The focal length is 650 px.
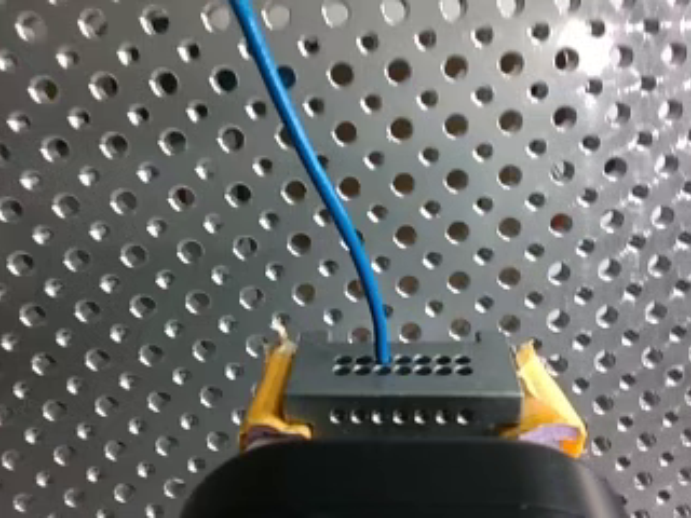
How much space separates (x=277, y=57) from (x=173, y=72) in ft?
0.12

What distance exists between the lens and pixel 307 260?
24.7cm

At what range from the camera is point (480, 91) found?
236mm

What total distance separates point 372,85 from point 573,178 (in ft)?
0.27

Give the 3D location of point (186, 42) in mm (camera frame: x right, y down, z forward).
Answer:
(-53, -73, 226)

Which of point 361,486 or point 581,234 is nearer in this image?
point 361,486

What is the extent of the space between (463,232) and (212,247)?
9.5 cm

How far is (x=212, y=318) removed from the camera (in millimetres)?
253

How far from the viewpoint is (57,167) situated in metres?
0.24

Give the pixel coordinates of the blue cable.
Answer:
[327,195]

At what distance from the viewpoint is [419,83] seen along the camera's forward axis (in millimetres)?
231

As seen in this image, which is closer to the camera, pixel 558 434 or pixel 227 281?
pixel 558 434

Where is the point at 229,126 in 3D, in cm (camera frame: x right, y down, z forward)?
(-4.0, -4.7, 23.3)

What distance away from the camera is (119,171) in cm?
23.7

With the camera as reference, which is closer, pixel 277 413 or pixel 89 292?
pixel 277 413

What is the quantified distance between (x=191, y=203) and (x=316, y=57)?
0.07 metres

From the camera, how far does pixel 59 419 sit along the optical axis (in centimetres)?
26.3

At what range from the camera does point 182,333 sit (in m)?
0.26
